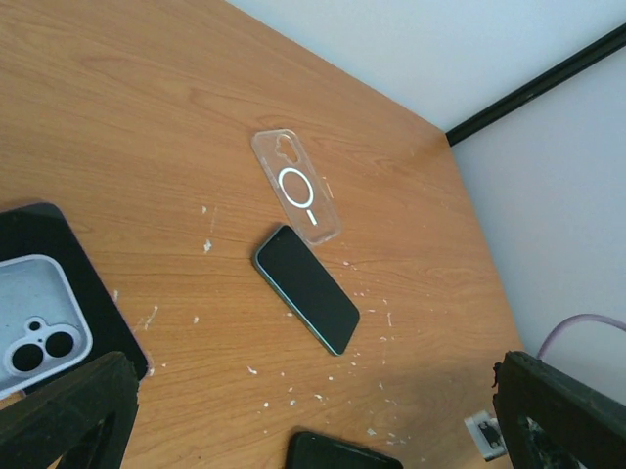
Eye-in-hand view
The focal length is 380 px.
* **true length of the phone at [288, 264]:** 5.6 inches
